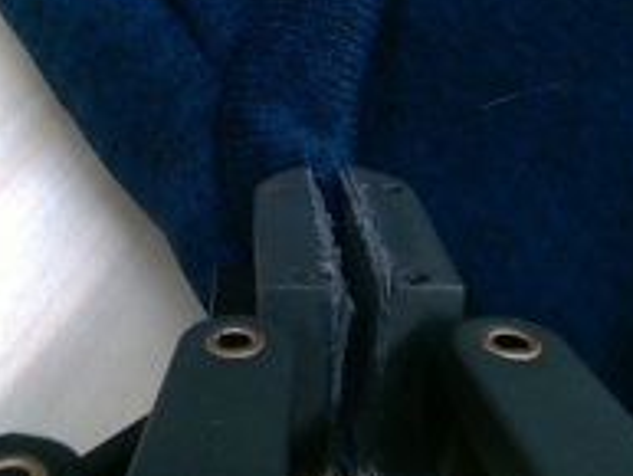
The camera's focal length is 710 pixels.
[INFO] the dark blue knitted garment located at (559,57) camera depth: 13.4 cm
[INFO] pixel (247,385)/pixel (126,408) closer to camera: pixel (247,385)
[INFO] measured depth of pixel (1,129): 16.1 cm
[INFO] pixel (513,31) distance from lens: 13.7 cm
